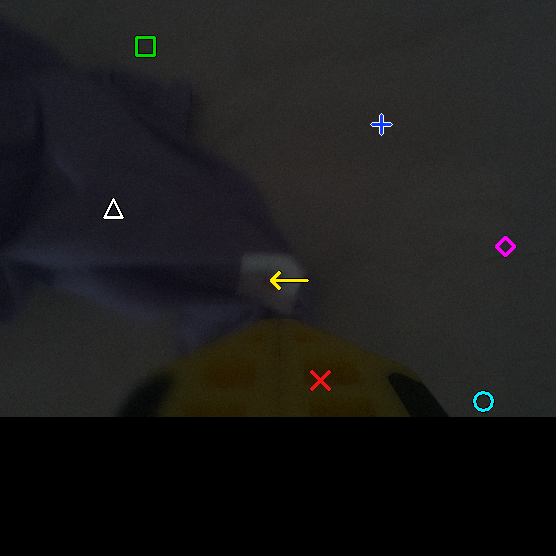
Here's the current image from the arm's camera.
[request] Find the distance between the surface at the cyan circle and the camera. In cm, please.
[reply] 17.4 cm
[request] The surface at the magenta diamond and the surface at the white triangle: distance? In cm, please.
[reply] 20.6 cm
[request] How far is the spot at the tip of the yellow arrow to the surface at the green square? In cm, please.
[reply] 19.8 cm
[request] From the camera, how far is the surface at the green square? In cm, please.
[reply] 25.1 cm
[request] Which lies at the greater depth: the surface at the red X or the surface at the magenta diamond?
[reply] the surface at the magenta diamond
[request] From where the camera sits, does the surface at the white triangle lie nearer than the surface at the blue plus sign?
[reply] yes
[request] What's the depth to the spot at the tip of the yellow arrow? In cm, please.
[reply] 17.5 cm
